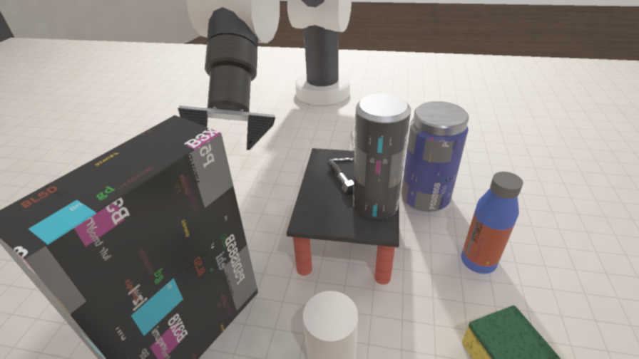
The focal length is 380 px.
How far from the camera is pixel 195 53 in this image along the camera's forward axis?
1.08 meters

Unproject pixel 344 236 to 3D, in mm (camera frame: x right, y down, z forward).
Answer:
(27, 62, 415)

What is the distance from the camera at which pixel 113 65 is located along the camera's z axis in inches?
40.64

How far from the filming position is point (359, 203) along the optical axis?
1.396ft

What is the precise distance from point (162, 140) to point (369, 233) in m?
0.23

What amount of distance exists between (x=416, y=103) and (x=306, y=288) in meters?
0.51

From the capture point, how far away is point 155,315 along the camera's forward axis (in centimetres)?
32.3

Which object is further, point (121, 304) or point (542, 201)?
point (542, 201)

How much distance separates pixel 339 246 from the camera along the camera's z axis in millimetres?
515

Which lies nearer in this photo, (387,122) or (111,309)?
(111,309)

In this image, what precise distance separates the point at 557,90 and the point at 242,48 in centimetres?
70.7

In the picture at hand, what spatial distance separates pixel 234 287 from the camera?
0.41 metres

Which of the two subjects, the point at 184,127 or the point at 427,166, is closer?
the point at 184,127

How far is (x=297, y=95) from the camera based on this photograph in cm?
83.7

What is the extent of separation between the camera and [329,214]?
1.451 feet

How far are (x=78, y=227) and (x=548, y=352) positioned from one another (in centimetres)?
40.4

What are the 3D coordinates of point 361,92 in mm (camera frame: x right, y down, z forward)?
(95, -198, 863)
